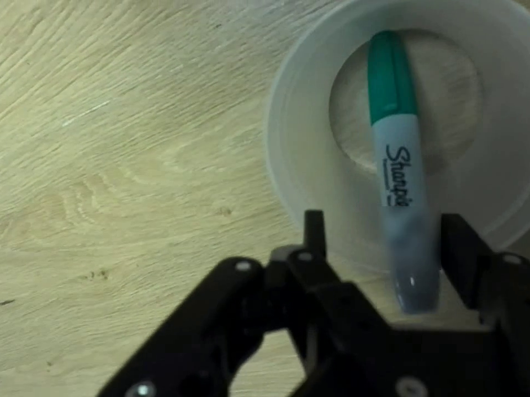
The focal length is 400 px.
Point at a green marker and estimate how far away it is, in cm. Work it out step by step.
Location: (396, 143)
Edges: (383, 31), (423, 312)
Apparent size = √((423 − 383)² + (312 − 31)²) = 284 px
Physical size ≈ 13.7 cm
Depth = focal length × physical size ÷ apparent size = 400 × 13.7 ÷ 284 = 19.3 cm
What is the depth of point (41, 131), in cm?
28.1
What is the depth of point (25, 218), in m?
0.315
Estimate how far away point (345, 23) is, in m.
0.198
